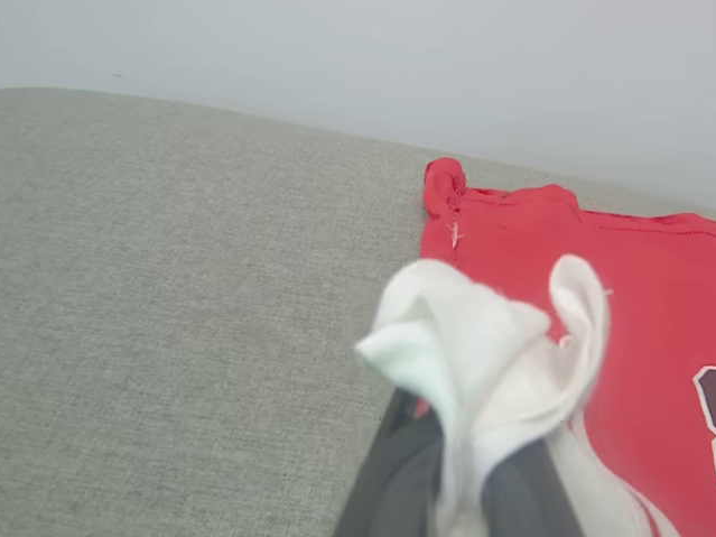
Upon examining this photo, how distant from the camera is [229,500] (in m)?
0.201

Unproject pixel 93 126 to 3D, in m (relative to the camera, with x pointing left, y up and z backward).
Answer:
(0.178, 0.097, -0.431)

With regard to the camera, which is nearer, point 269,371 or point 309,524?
point 309,524

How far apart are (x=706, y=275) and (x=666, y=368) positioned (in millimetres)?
107

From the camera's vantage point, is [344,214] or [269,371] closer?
[269,371]

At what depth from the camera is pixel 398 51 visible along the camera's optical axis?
579 millimetres

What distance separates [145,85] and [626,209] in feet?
1.772

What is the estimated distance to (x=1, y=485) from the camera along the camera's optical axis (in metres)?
0.207

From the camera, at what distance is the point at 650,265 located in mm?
320

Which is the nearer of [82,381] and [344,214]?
[82,381]

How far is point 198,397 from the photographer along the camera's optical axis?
0.235m

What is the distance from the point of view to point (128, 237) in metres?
0.317

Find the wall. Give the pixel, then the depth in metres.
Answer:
(668, 31), 0.498 metres

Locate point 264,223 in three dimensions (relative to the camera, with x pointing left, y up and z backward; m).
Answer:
(0.051, 0.025, -0.333)

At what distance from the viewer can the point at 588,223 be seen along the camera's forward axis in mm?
353

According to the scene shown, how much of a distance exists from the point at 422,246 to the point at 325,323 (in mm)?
80

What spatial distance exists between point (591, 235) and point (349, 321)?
0.587 feet

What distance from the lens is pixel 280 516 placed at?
197mm
